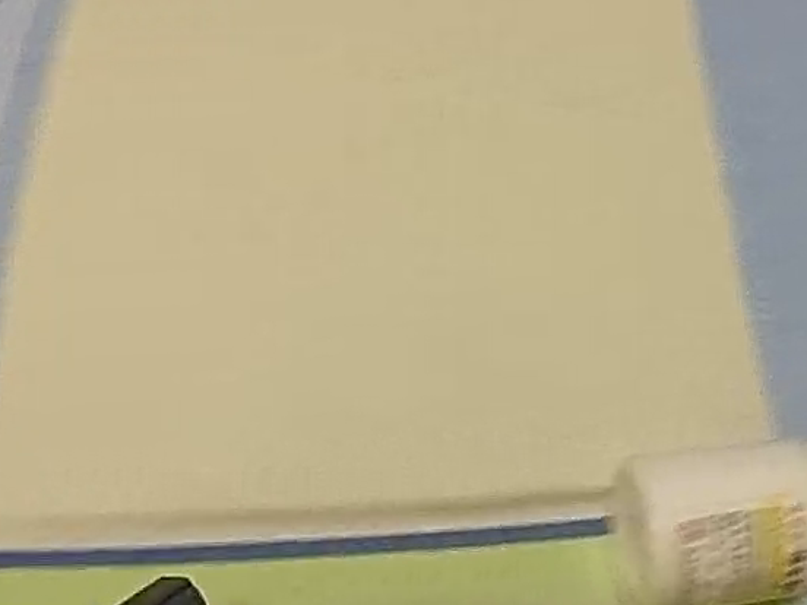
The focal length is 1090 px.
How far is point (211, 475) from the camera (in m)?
0.19
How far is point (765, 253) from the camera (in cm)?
22.2
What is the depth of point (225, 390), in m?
0.19
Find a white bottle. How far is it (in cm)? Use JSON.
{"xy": [768, 519], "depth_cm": 17.2}
